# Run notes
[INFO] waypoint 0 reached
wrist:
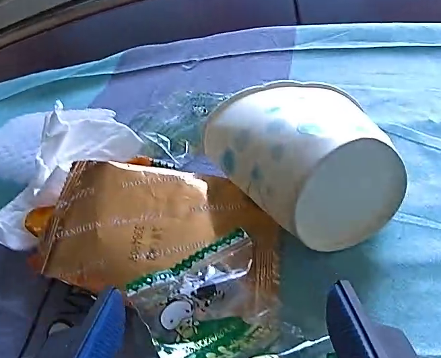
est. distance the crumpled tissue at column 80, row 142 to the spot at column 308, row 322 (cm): 16
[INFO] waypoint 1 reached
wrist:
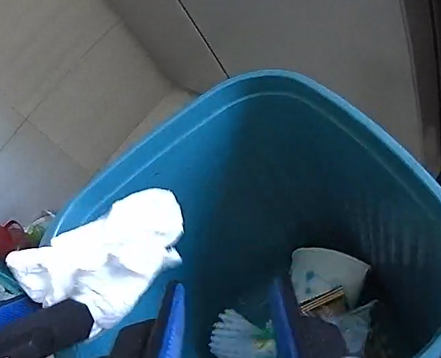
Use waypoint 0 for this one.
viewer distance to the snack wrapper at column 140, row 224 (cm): 18
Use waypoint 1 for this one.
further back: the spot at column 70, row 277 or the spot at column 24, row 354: spot at column 70, row 277
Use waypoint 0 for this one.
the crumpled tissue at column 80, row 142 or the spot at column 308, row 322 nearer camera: spot at column 308, row 322
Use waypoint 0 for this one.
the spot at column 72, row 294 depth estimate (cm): 18
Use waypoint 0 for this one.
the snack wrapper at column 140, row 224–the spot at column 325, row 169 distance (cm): 8
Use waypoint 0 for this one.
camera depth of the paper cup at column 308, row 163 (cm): 15
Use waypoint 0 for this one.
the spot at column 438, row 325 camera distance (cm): 13
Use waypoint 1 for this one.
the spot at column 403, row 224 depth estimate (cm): 18
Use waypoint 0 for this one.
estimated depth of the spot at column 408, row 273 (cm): 15
